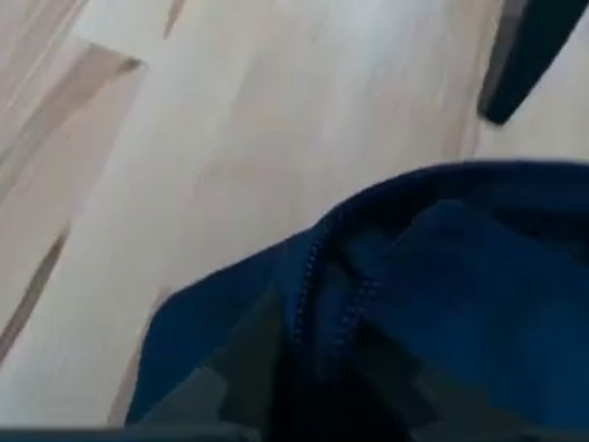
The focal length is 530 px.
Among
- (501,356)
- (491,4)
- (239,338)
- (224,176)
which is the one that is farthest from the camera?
(491,4)

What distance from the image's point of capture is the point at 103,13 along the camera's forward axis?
0.866 feet

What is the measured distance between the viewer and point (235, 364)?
0.074 metres

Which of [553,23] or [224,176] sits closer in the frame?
[553,23]

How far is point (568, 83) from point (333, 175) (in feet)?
0.511

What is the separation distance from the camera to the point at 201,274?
0.226 metres

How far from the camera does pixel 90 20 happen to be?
0.261 meters

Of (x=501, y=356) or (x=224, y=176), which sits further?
(x=224, y=176)

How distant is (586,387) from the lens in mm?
194

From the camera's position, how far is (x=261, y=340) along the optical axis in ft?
0.269

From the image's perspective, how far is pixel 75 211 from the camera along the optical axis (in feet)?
0.733

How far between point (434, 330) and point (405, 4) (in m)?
0.205

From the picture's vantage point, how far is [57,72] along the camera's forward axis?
0.246 m

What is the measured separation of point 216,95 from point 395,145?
9.3 cm

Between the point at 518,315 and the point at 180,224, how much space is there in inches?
5.45

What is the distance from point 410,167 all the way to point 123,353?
0.532 ft

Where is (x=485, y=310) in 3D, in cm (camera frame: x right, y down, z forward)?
(6.5, 3.1, 18.8)

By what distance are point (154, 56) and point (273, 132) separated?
2.80 inches

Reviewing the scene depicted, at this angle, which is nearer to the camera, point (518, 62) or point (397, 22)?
point (518, 62)

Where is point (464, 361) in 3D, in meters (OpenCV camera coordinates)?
(0.057, 0.048, 0.185)

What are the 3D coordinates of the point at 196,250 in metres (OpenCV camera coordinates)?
(-0.043, 0.013, 0.230)

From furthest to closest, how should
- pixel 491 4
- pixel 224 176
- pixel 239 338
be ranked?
pixel 491 4 → pixel 224 176 → pixel 239 338

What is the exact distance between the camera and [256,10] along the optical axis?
28.6 centimetres
